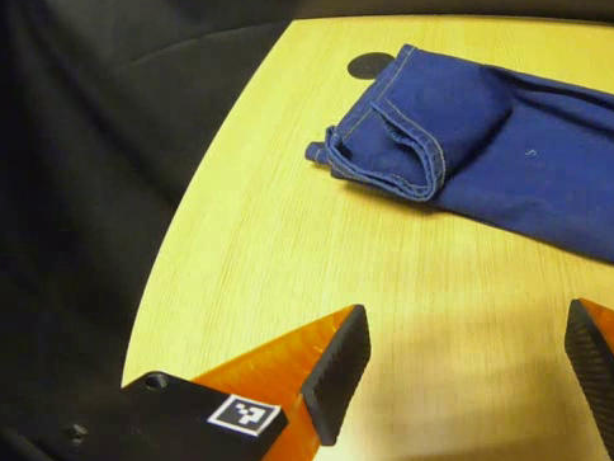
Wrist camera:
Is the camera closer to the surface at (x=579, y=113) than to the surface at (x=562, y=314)?
No.
distance the bench at (x=439, y=292) and the surface at (x=562, y=314)
Reply in plain English.
It's about 0.063 meters.
What's the camera depth reading for the bench at (x=439, y=292)? Reply in plain English.
Roughly 0.194 meters.
Distance, the surface at (x=261, y=300) to the surface at (x=392, y=433)? Reply in plain English.
Close to 0.102 meters.
What is the Euclidean distance between the surface at (x=288, y=247) and the surface at (x=579, y=113)? Reply in plain English.
About 0.218 meters apart.
Identify the one closer to the camera: the surface at (x=288, y=247) or the surface at (x=392, y=433). Reply in plain English.
I'd say the surface at (x=392, y=433).
How far is the surface at (x=430, y=196) away from the surface at (x=450, y=325)? Reply in plain English.
Roughly 0.081 meters.
